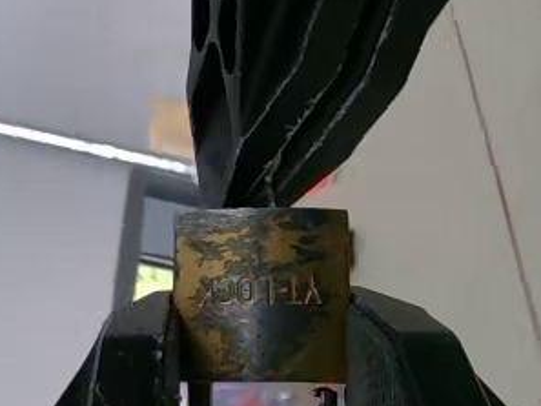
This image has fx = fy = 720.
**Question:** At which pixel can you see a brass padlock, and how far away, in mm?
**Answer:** (265,294), 94 millimeters

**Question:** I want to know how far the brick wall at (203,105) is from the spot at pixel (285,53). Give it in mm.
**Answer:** I can't answer that: there isn't a brick wall in the photo.

